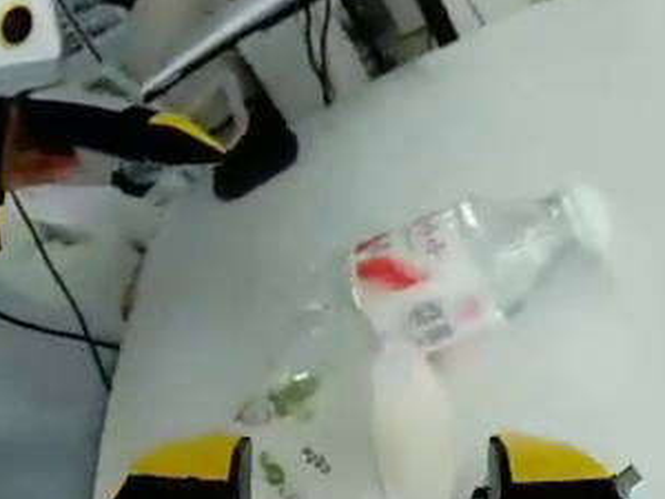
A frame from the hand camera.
**Question:** Compared with the paper cup at pixel (344,442), is the surface at (488,14) farther from the camera? True or false?
**Answer:** True

**Question:** Of the surface at (451,111) and the surface at (650,431), which one is farther from the camera?
**Answer:** The surface at (451,111)

**Question:** Between the surface at (426,138) and the surface at (506,214), which is further from where the shot was taken?
**Answer:** The surface at (426,138)

**Question:** Which of the surface at (533,185) and the surface at (657,457) is at the front, depth-wise?
**Answer:** The surface at (657,457)

